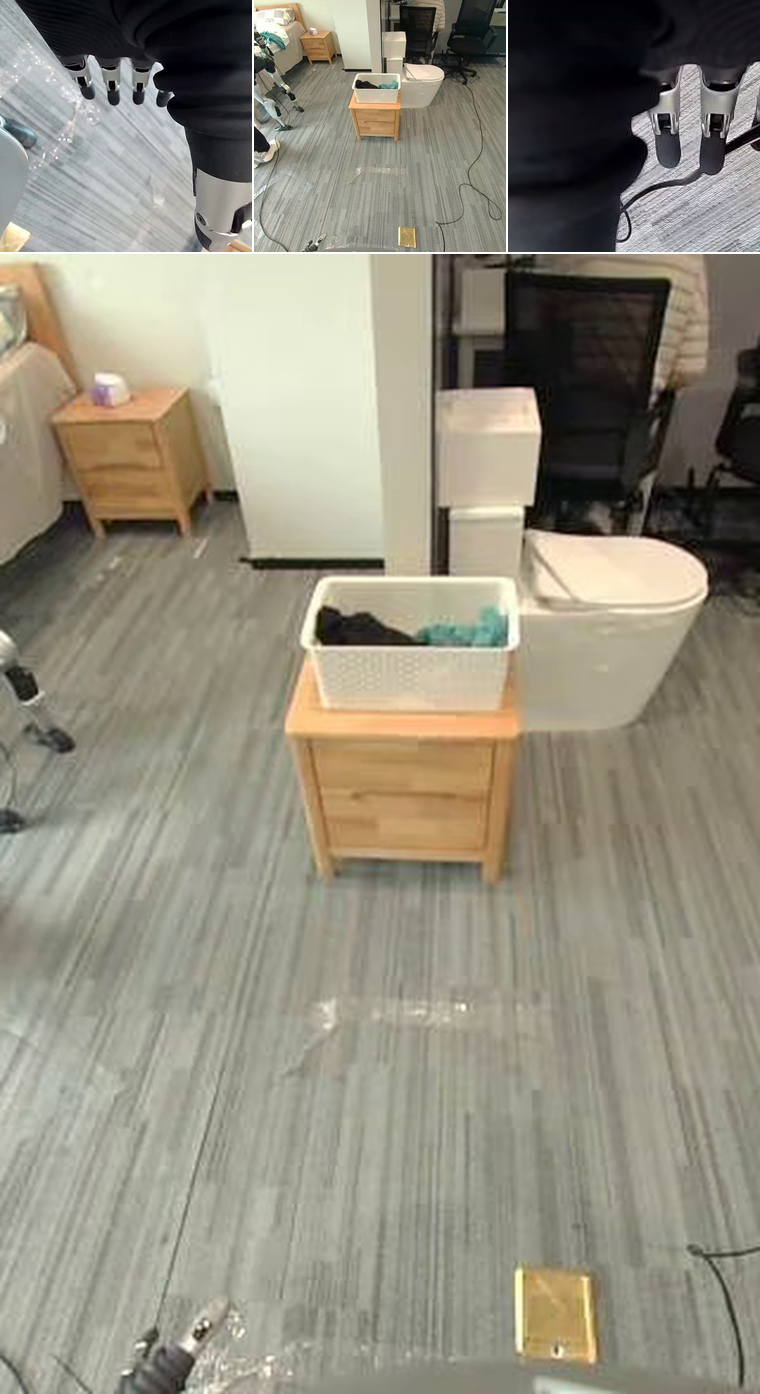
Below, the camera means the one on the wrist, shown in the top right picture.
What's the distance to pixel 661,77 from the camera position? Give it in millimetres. 82 mm
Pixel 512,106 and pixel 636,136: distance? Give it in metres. 0.026 m
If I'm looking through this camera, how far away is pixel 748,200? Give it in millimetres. 541 mm
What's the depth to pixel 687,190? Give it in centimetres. 60.4 cm
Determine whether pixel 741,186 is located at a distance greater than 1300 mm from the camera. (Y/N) N
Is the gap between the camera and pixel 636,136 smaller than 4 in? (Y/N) Y
